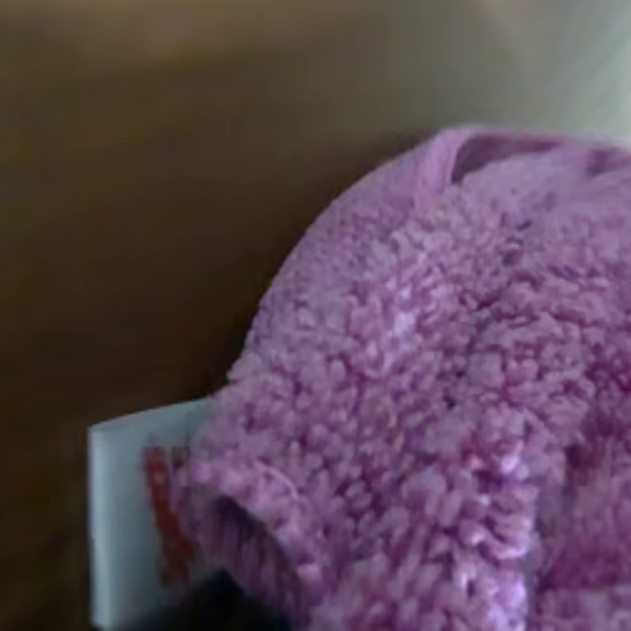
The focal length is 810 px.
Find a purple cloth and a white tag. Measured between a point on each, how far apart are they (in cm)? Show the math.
Purple cloth: at (482, 442), depth ≈ 8.1 cm
White tag: at (148, 567), depth ≈ 8.9 cm
Gap across the image ≈ 3.9 cm
Depth gap = 8.9 − 8.1 = 0.8 cm
Straight-line distance = √(gap across the image² + depth gap²) = √(3.9² + 0.8²) = 4.0 cm
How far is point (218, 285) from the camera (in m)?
0.097
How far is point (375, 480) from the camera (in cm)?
8.1
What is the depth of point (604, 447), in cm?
8.3
